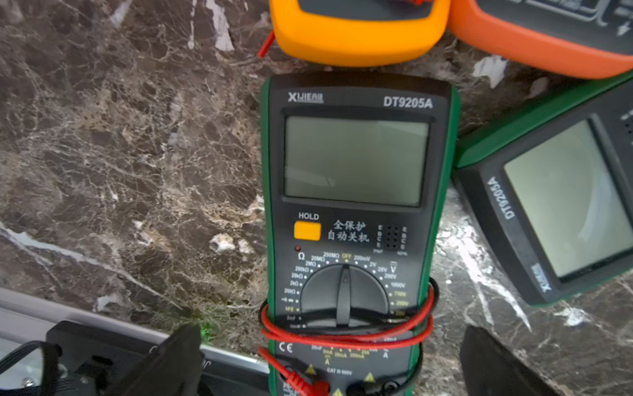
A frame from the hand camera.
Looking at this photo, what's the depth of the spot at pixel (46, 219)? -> It's roughly 7.7 inches from the lens.
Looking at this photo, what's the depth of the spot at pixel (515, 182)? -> It's roughly 4.6 inches from the lens.
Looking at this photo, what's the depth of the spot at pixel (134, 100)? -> It's roughly 6.3 inches from the lens.
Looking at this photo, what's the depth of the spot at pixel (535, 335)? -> It's roughly 6.5 inches from the lens.
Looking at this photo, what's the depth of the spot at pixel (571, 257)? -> It's roughly 4.8 inches from the lens.
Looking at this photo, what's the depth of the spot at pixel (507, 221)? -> It's roughly 4.7 inches from the lens.
